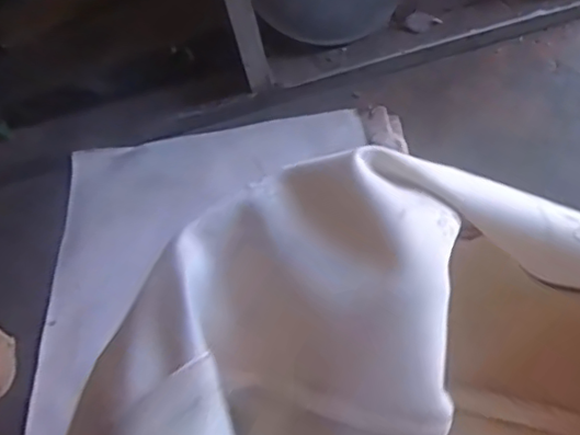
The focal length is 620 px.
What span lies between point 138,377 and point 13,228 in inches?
26.27

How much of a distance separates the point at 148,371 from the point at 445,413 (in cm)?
12.1

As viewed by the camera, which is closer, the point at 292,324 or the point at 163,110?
the point at 292,324

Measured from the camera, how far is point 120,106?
0.937m

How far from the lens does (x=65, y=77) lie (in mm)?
924

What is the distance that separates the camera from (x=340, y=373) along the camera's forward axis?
0.259 meters

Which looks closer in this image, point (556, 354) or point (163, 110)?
point (556, 354)

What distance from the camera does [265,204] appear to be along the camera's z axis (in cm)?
30.6

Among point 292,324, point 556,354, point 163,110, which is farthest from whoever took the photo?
point 163,110

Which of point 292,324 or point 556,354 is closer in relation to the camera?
point 292,324

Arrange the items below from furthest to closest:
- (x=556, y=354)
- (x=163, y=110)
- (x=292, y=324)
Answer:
1. (x=163, y=110)
2. (x=556, y=354)
3. (x=292, y=324)

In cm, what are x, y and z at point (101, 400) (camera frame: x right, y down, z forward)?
(-7.4, 7.2, 29.0)

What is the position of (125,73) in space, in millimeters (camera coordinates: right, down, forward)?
(-234, -214, 931)

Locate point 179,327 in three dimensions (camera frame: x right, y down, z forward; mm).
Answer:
(-43, 43, 282)

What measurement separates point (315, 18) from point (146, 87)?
0.267 m

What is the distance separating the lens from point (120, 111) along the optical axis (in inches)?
36.81

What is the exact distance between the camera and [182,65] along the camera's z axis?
0.926m

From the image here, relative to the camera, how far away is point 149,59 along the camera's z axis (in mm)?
920

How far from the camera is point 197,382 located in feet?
0.904

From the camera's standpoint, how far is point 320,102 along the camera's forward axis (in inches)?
36.35

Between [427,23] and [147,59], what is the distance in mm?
431

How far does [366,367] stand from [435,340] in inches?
1.18

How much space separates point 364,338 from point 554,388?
0.627 ft
